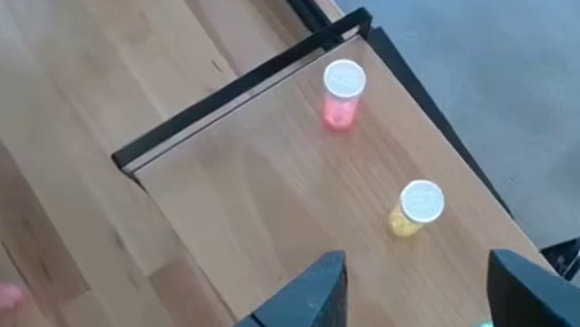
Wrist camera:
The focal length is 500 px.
Q: What is the depth value of pixel [312, 280]?
A: 8.8 centimeters
Q: Range to pixel [542, 48]?
A: 149.3 centimeters
Q: Work out how much farther pixel [500, 57] lies from the camera than pixel [370, 324] does.
A: 115.8 centimeters
Q: Checking: how far is pixel [158, 20] from my camera right now?
A: 57.2 centimeters
Q: Estimate the true distance between pixel [370, 324] and pixel [244, 238].
A: 10.3 centimeters
Q: What's the distance from my viewpoint to pixel [276, 255]?
A: 34.3 centimeters
Q: Can you tell how far pixel [244, 238] is from the camera?
A: 34.7 centimeters
